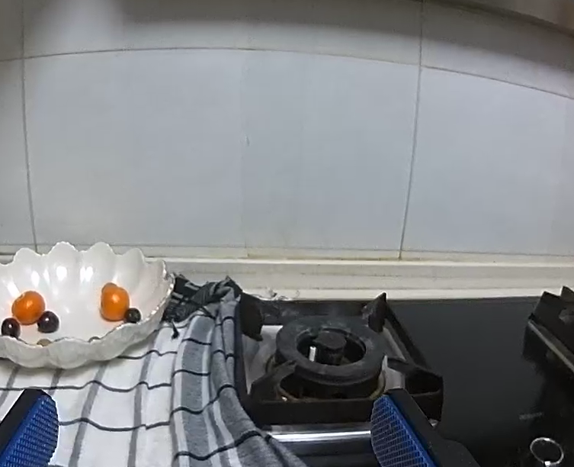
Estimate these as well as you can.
Which of the spot at pixel 351,452 or the spot at pixel 491,289 is the shorter distance from the camera? Answer in a sentence.

In the comparison between the spot at pixel 351,452 and the spot at pixel 491,289, the closer to the camera is the spot at pixel 351,452.

Relative to the camera, is the spot at pixel 227,299 nearer than the spot at pixel 359,175?

yes

What distance separates the spot at pixel 7,8 from the camera (cm)? Answer in a sentence.

The spot at pixel 7,8 appears at a camera distance of 54.6 centimetres.

Does the spot at pixel 91,461 appear closer to the camera than the spot at pixel 162,248 in this picture?

yes

In three-dimensional space, how far apart are the spot at pixel 7,8 and the spot at pixel 162,248 (cm)? Answer in a sentence.

In the real scene, the spot at pixel 7,8 and the spot at pixel 162,248 are separated by 44.9 centimetres, point to point.

